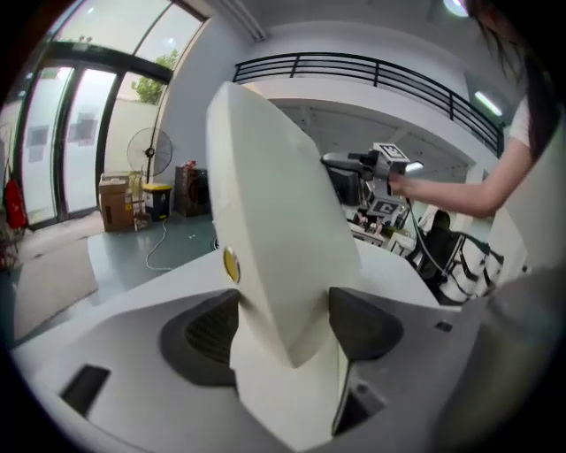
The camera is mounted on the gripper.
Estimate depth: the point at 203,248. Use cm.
143.6 cm
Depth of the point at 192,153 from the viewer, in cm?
230.9 cm
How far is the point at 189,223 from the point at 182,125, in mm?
1959 mm
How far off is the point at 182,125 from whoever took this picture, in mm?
1845 mm
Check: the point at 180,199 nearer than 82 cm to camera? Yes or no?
no
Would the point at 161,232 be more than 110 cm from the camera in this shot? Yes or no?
yes
